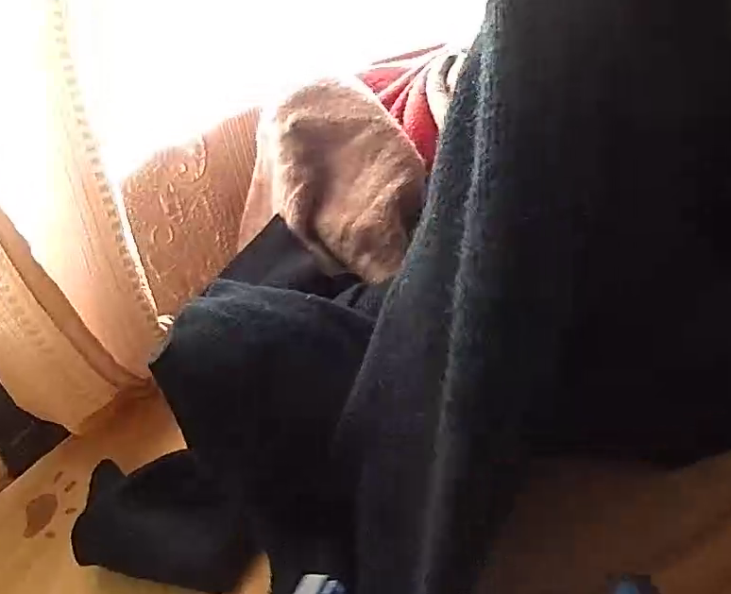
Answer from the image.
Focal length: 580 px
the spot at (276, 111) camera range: 38.0 centimetres.
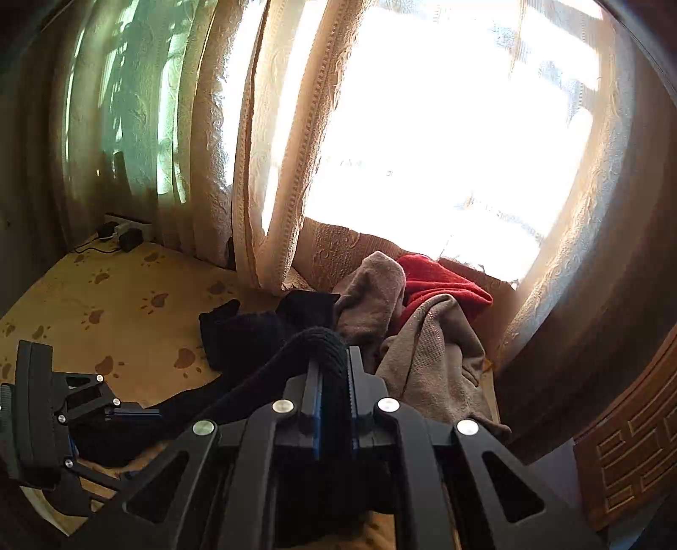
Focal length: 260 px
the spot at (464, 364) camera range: 34.4 centimetres.
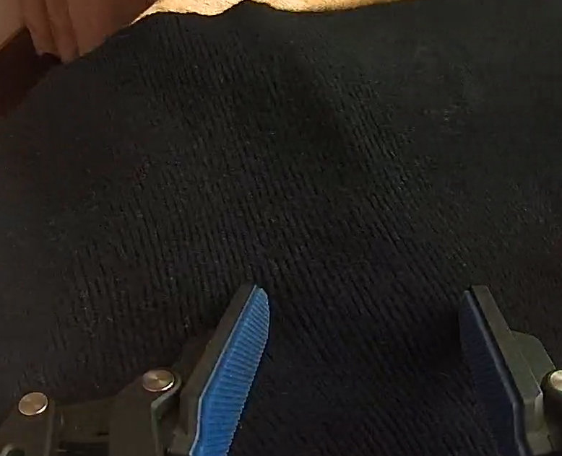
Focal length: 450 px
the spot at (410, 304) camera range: 12.6 centimetres.
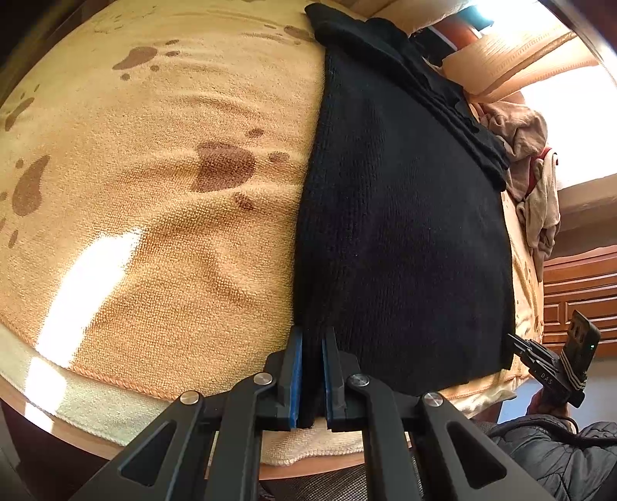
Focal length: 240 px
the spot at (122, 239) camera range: 9.4 centimetres.
